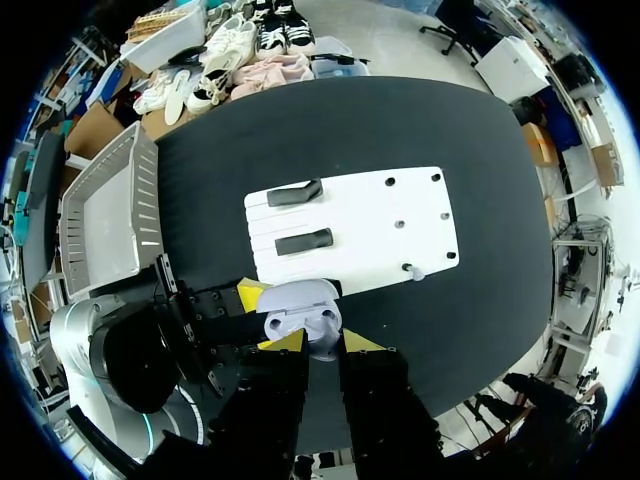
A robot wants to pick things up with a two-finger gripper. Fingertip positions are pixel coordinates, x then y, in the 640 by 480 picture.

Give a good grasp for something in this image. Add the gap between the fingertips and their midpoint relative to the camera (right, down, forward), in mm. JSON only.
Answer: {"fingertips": [[292, 182], [298, 213]], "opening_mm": 42, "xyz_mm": [-37, -69, 263]}

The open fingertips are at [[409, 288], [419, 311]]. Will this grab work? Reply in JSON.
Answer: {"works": false, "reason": "misses"}

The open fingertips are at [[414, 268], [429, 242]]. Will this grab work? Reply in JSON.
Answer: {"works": false, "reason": "finger_hits_object"}

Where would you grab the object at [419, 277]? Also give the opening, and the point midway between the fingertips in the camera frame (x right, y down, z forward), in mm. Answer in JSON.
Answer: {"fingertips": [[400, 280], [418, 262]], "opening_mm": 36, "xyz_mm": [118, 28, 274]}

